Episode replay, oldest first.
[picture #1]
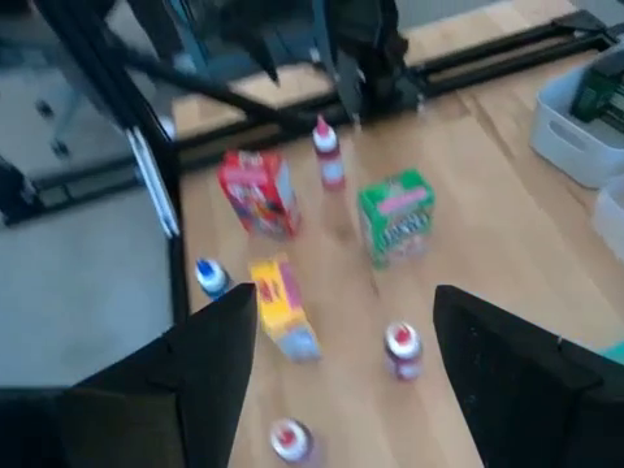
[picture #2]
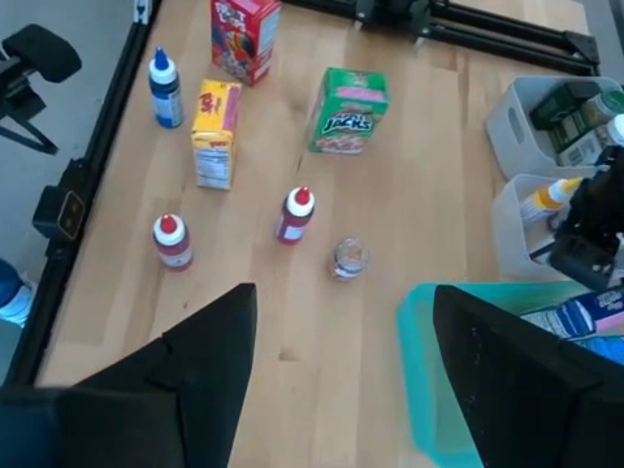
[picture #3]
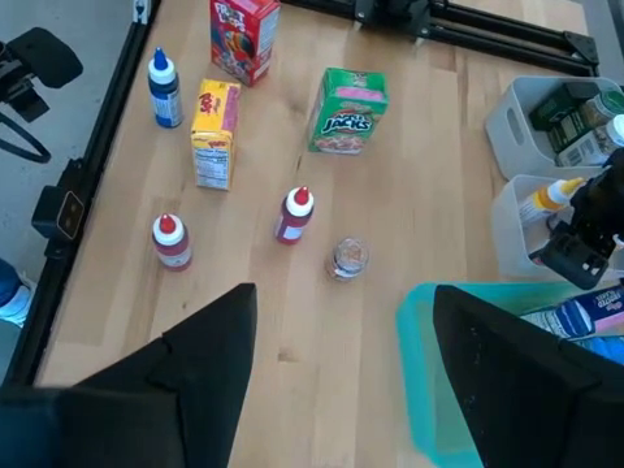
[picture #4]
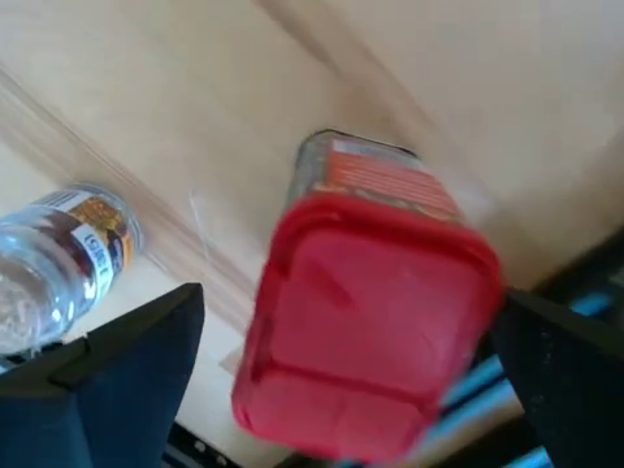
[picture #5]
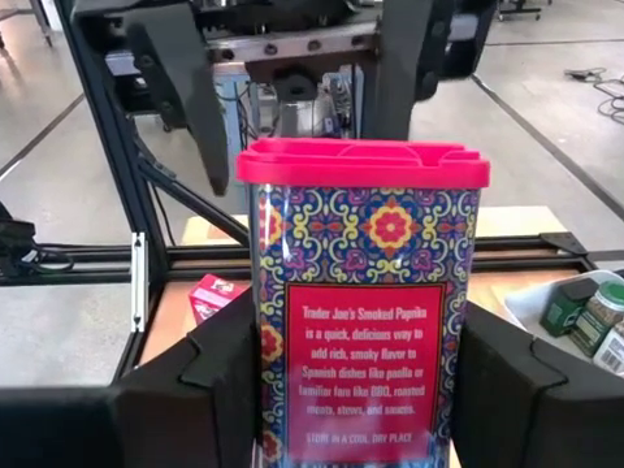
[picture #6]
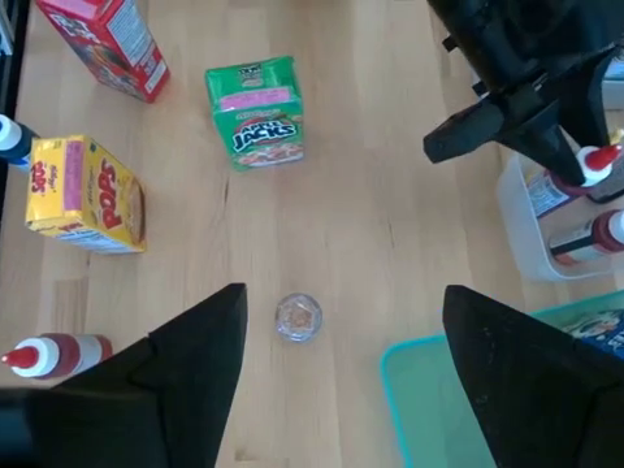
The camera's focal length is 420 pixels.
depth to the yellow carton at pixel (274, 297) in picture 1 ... 0.402 metres.
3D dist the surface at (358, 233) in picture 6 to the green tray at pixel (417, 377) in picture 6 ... 0.147 metres.
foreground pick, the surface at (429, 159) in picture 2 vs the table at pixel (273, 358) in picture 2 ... The table at pixel (273, 358) in picture 2.
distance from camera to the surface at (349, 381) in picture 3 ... 0.477 metres.
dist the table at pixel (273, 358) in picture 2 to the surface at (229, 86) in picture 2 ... 0.296 metres.
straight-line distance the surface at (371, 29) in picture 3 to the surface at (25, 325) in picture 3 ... 0.631 metres.
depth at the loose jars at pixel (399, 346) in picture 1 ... 0.386 metres.
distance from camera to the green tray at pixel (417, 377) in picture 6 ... 0.390 metres.
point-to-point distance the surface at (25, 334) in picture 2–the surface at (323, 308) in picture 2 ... 0.313 metres.
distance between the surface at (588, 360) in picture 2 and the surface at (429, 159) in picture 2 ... 0.572 metres.
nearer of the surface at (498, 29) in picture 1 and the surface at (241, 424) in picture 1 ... The surface at (241, 424) in picture 1.
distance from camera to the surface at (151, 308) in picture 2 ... 0.463 metres.
